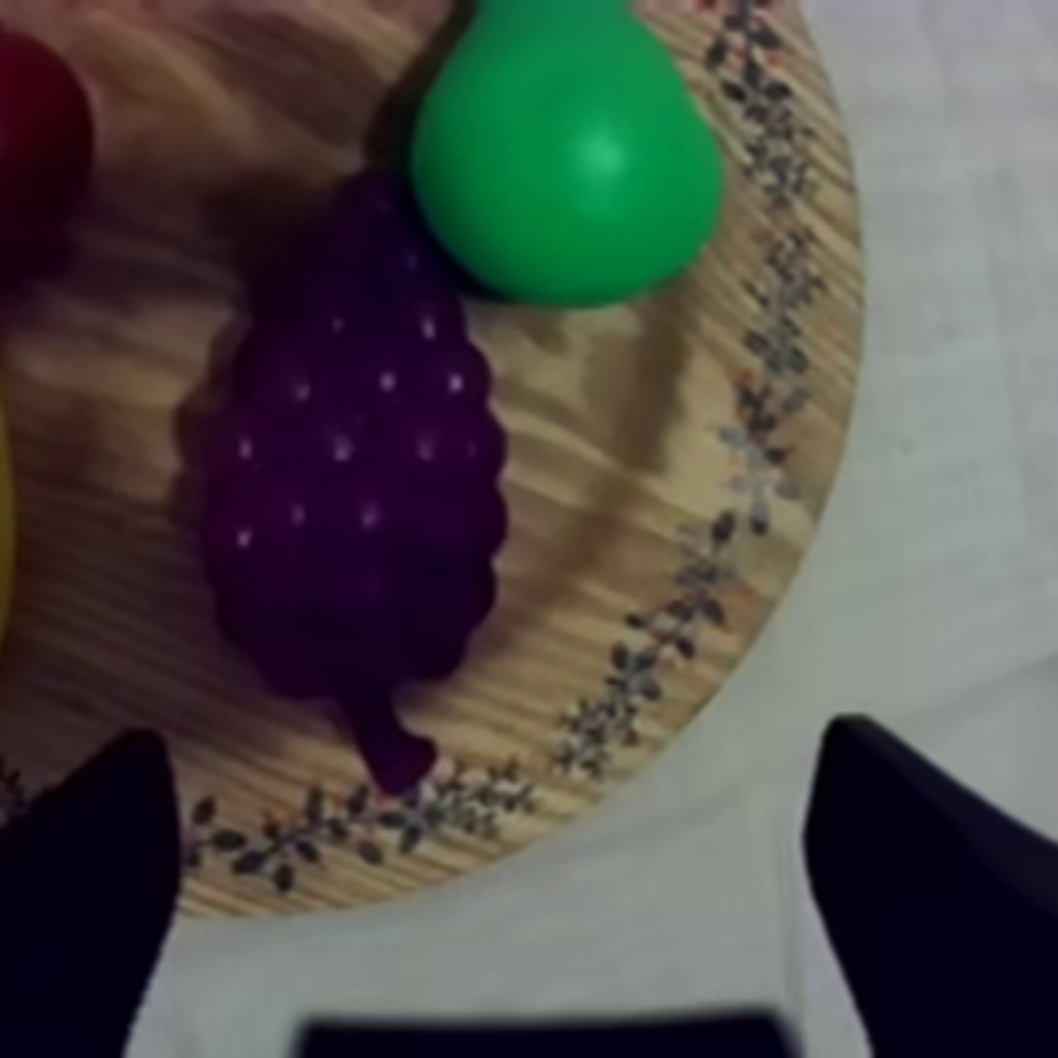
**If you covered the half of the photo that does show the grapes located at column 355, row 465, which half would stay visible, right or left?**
right

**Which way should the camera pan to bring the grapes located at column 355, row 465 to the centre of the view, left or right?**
left

